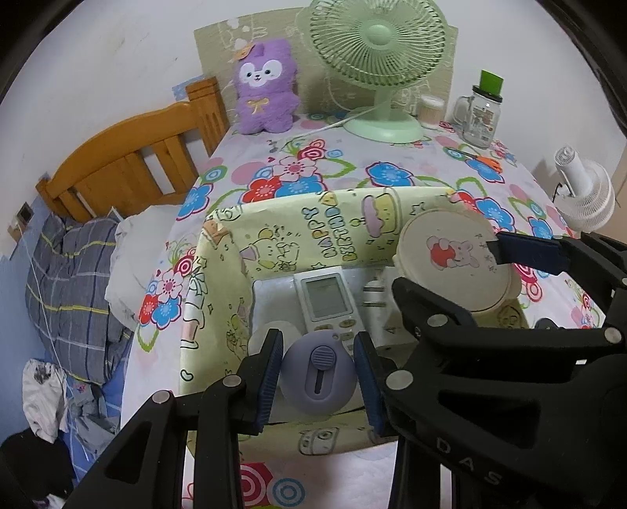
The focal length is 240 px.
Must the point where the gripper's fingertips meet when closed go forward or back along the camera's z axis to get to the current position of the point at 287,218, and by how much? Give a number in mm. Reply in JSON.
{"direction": "forward", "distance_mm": 38}

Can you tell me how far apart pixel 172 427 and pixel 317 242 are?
0.526 ft

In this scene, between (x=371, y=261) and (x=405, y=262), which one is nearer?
(x=405, y=262)

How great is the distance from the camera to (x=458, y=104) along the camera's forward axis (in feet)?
1.23

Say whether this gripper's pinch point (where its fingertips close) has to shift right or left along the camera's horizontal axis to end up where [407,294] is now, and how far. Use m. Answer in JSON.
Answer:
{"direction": "right", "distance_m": 0.041}

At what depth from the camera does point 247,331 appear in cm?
18.8

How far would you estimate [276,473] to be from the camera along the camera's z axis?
14.2cm

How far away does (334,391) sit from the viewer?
10.5 cm

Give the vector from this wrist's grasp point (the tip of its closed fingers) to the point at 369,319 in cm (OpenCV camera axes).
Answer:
(4.2, 0.1, 5.3)

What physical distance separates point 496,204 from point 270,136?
0.43 meters

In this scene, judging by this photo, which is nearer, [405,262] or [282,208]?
[405,262]

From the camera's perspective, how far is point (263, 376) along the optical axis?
7.9 cm

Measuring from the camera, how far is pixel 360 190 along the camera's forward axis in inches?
6.35

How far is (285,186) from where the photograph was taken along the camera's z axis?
0.32m

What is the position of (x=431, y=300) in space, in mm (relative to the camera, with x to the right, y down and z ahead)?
(45, 11, 87)

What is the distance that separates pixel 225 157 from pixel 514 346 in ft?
1.55

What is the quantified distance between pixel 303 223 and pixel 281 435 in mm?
137

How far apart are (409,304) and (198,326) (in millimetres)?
108

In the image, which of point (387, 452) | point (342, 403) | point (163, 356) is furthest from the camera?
point (163, 356)

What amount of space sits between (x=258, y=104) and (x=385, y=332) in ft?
1.50

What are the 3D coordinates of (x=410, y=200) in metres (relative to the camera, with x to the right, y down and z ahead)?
(0.071, -0.056, 0.166)

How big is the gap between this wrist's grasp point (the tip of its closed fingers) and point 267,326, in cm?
6.7

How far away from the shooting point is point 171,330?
0.21m

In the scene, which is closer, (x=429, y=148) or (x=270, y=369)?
(x=270, y=369)

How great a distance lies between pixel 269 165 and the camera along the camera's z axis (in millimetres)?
357

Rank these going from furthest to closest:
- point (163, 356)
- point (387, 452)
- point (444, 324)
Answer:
point (163, 356)
point (387, 452)
point (444, 324)

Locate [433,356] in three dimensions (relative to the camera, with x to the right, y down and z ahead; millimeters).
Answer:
(37, 26, 66)
